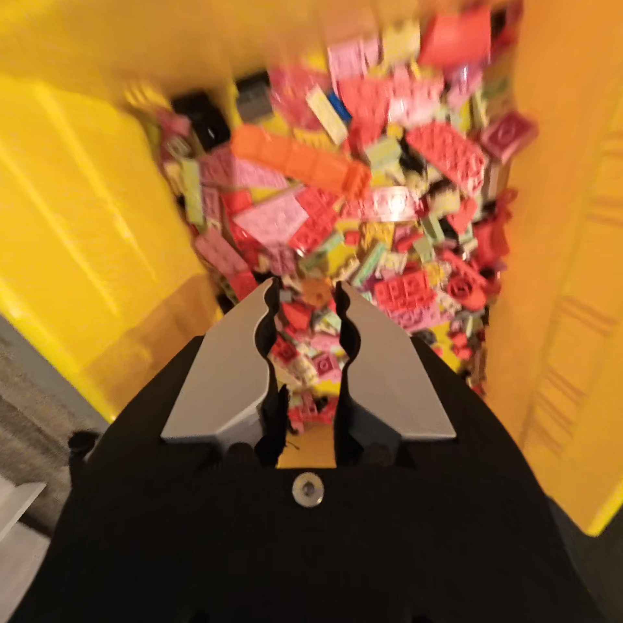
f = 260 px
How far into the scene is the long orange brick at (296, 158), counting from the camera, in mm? That's 130 mm.
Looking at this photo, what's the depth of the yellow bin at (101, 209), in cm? Depth: 10.3 cm.
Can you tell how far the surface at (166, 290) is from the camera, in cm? Estimated at 13.1 cm.
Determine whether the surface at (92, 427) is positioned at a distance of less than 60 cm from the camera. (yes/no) No.
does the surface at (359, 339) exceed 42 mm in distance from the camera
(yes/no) Yes.
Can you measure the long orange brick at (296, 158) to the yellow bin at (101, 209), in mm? roughly 88 mm
